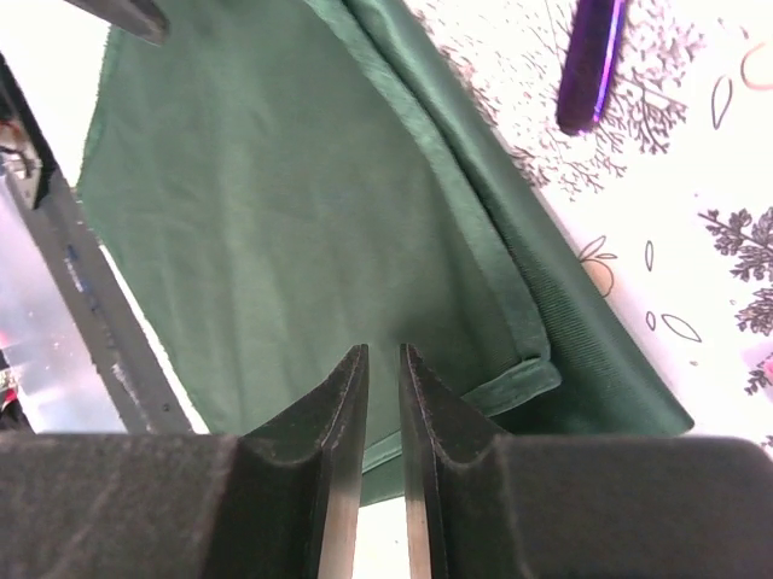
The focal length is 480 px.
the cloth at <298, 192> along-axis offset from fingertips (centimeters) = 6
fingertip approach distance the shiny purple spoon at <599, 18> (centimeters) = 3
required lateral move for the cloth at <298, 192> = left
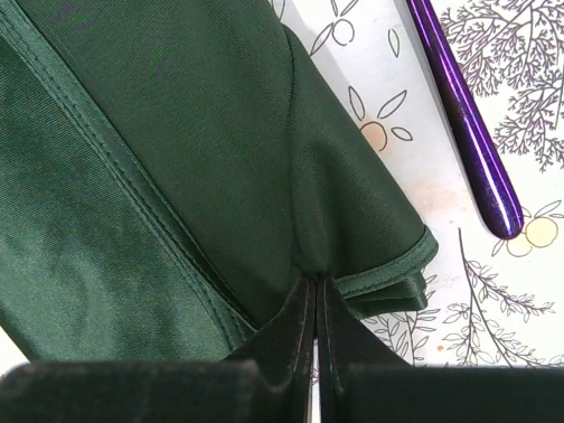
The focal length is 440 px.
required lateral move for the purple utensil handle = right
